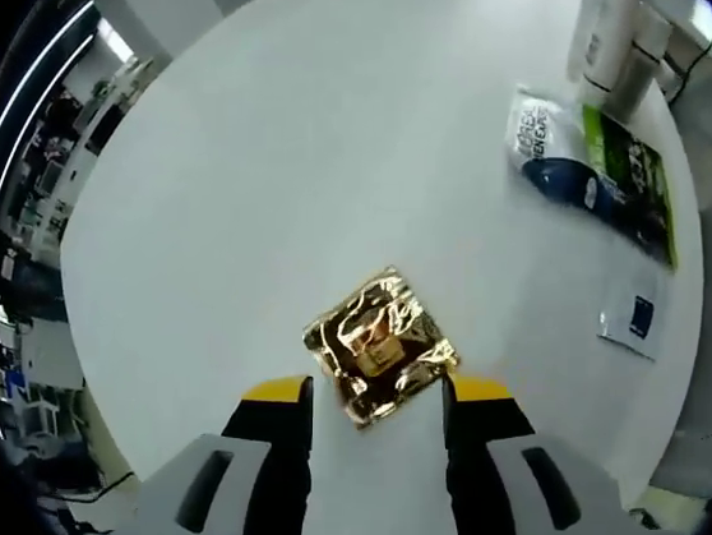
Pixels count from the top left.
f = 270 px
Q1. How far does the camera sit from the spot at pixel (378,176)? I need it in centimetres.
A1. The spot at pixel (378,176) sits about 16.3 centimetres away.

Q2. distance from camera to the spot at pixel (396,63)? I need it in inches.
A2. It's roughly 7.7 inches from the lens.

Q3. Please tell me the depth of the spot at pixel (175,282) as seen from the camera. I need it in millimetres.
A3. It's roughly 189 millimetres from the lens.

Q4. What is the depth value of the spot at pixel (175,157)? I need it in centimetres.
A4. Roughly 25.1 centimetres from the viewpoint.

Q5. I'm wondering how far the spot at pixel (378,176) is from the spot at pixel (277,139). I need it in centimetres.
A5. approx 10.1 centimetres

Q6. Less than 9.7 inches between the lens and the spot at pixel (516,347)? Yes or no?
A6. Yes

